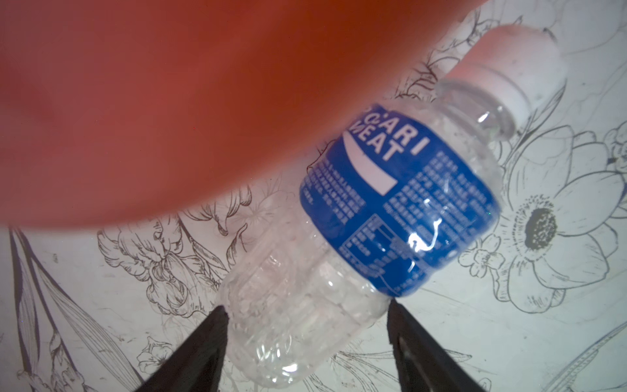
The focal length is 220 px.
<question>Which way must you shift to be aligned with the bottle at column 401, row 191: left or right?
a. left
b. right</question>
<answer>b. right</answer>
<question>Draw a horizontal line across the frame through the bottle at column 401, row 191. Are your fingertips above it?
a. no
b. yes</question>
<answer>a. no</answer>
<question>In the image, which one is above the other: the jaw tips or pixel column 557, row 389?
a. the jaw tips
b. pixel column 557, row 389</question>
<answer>a. the jaw tips</answer>
